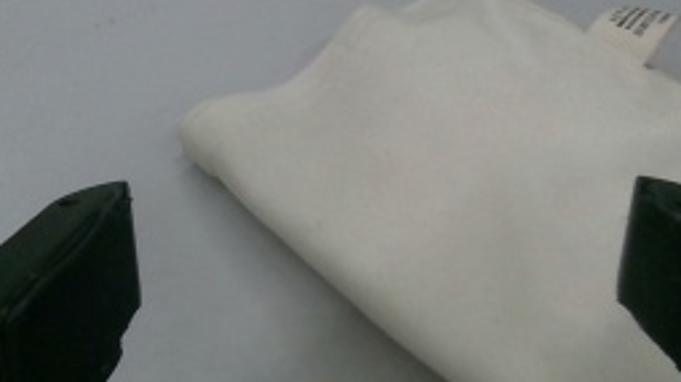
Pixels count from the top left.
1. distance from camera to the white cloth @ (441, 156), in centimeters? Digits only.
16.1
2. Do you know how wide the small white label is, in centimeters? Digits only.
2.0
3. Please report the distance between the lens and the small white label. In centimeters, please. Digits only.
18.7
